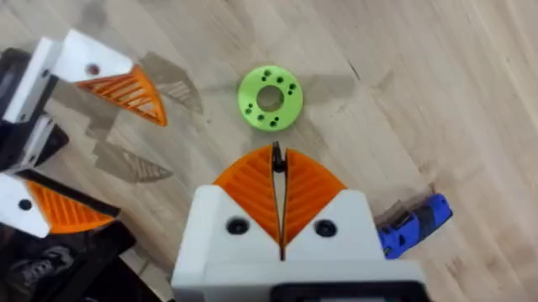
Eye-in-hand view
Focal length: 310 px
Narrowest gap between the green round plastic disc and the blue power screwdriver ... 8.2 in
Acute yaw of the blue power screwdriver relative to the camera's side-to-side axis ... 32°
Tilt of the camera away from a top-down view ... 14°
